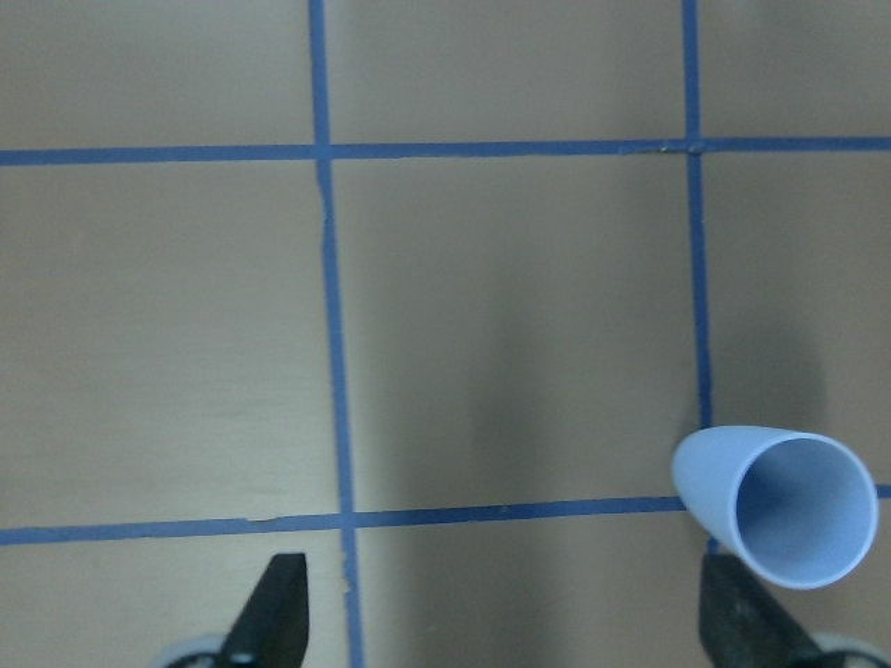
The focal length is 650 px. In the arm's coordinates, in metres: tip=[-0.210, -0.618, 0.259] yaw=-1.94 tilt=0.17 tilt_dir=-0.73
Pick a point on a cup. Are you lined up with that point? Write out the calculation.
Cup: at (787, 500)
Going straight down, the gripper lands at: (448, 443)
Gap right in the picture: about 0.210 m
Gap up in the picture: about -0.038 m
Picture right, in the arm's axes = (cos(yaw), sin(yaw)) = (cos(-1.94), sin(-1.94)) = (-0.361, -0.933)
Picture up, in the arm's axes = (-sin(yaw), cos(yaw)) = (0.933, -0.361)
Move = gap right * picture right + gap up * picture up = 0.210 * (-0.361, -0.933) + (-0.038) * (0.933, -0.361) = (-0.111, -0.182) m
Target = tip + move = (-0.210, -0.618) + (-0.111, -0.182) = (-0.321, -0.800) m
Distance to move = sqrt((-0.111)^2 + (-0.182)^2) = 0.213 m
Lined up (within 0.02 m)? 0.213 >= 0.02, so no
